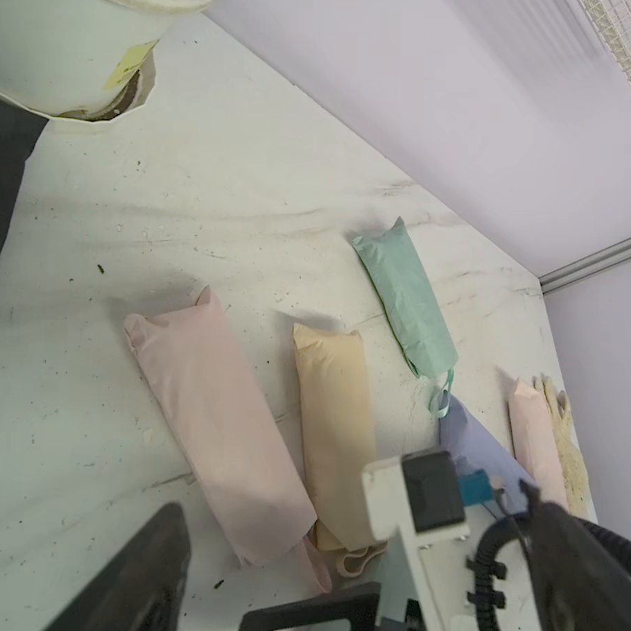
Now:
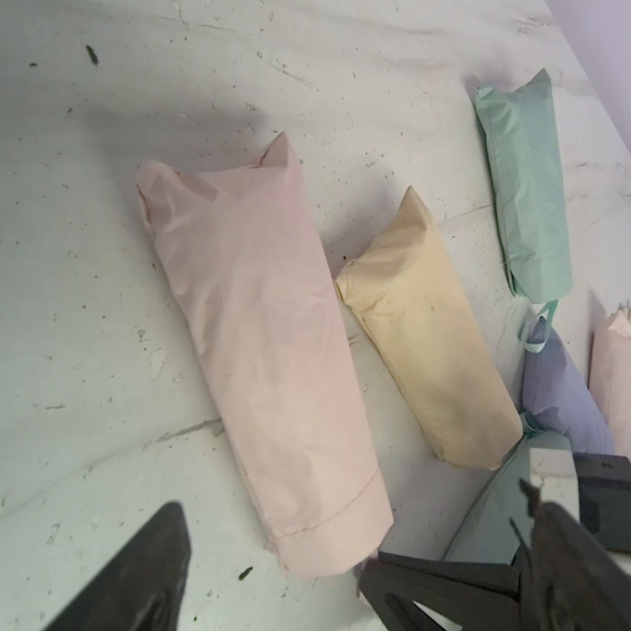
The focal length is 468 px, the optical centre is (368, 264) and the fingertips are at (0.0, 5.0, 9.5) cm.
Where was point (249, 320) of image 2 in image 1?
[196, 393]
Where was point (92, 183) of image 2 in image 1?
[104, 335]
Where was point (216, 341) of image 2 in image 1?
[178, 409]
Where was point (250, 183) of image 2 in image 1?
[188, 315]
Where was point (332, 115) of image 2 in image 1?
[248, 274]
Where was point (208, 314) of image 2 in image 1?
[171, 393]
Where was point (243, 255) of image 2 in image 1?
[188, 355]
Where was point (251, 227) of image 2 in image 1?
[190, 339]
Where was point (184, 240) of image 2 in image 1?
[153, 352]
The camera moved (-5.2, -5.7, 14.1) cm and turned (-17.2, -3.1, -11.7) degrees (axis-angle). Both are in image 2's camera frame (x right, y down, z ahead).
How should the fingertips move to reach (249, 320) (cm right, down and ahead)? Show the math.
In image 1: (196, 393)
Lens distortion: small, but non-square pixels can throw off triangulation
Depth by eye ≈ 17.3 cm
Right of the camera ≈ -4.4 cm
Down from the camera ≈ 1.9 cm
Offset = (right, down, depth) − fingertips = (-4.4, 1.9, 17.3) − (0.0, 5.0, 9.5) = (-4.4, -3.1, 7.8) cm
Is that point where the fingertips would close? no
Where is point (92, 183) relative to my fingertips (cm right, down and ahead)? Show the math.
In image 1: (104, 335)
Lens distortion: small
Corrected for the turn = (104, 335) rotated by (17.2, 3.1, 11.7) degrees = (138, 142)
Disparity in x = 138 − 92 = 46 px
Pixels from centre = 138 − 368 = -230 px
Depth = (focal length × move right − pixels from centre × move ahead) / disparity = (468 × (-5.2) − (-230) × 14.1) / 46 = (-2433.6 − (-3243)) / 46 = 809.4 / 46 = 17.6 cm
Right of the camera = (x − centre x) × depth / focal length = (92 − 368) × 17.6 / 468 = -10.4 cm
Down from the camera = (y − centre y) × depth / focal length = (183 − 264) × 17.6 / 468 = -3.0 cm
Offset = (right, down, depth) − fingertips = (-10.4, -3.0, 17.6) − (0.0, 5.0, 9.5) = (-10.4, -8.0, 8.1) cm
Is that point where the fingertips would close? no
